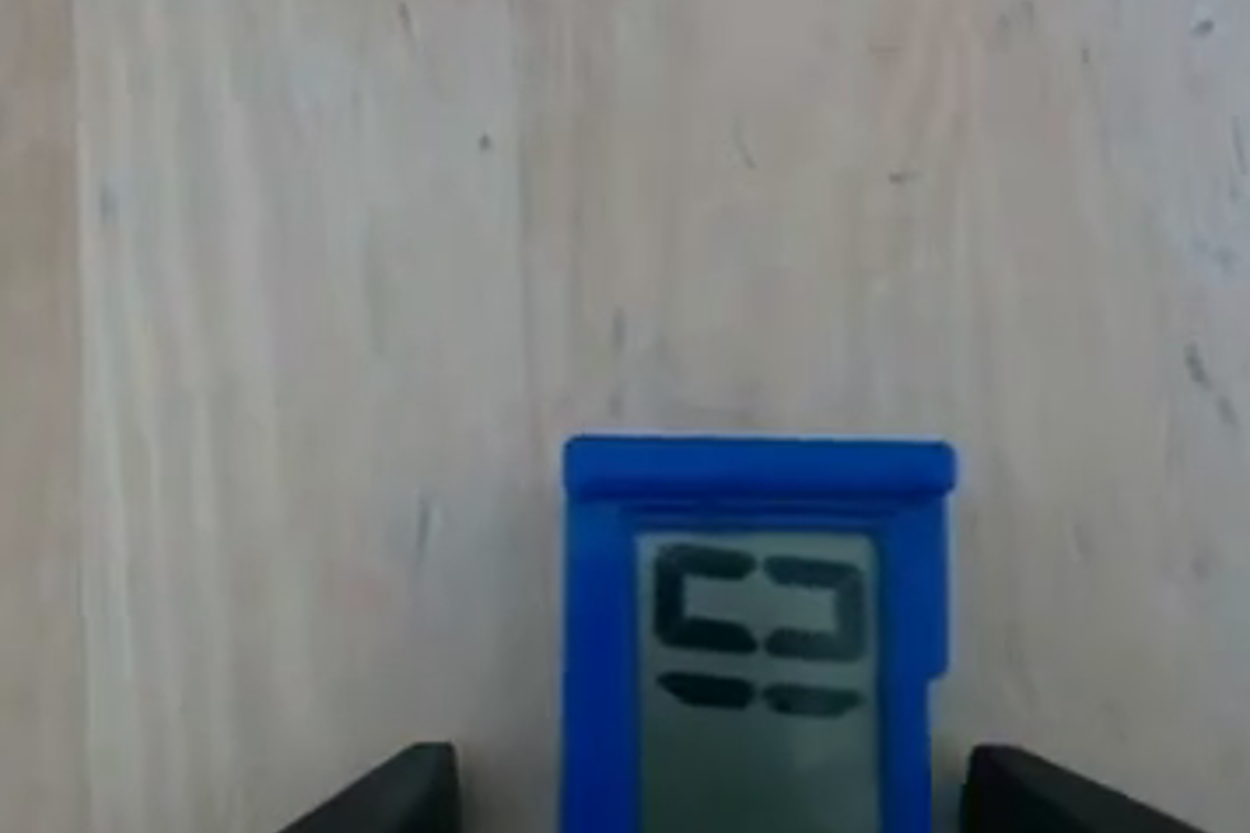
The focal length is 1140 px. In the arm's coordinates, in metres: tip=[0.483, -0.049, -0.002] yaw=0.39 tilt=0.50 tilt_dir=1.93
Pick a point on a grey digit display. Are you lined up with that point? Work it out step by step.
Grey digit display: pixel (761, 803)
Where the gripper would land: (709, 783)
Error right in the image ≈ 0.004 m
Error up in the image ≈ -0.002 m
Image right, in the arm's axes = (cos(yaw), sin(yaw)) = (cos(0.39), sin(0.39)) = (0.925, 0.380)
Image up, in the arm's axes = (-sin(yaw), cos(yaw)) = (-0.380, 0.925)
Move = error right × image right + error up × image up = 0.004 × (0.925, 0.380) + (-0.002) × (-0.380, 0.925) = (0.004, 0.000) m
New position = tip + move = (0.483, -0.049) + (0.004, 0.000) = (0.487, -0.049) m
Distance to move = √(0.004² + 0.000²) = 0.004 m
Lined up (within 0.02 m)? 0.004 < 0.02, so yes
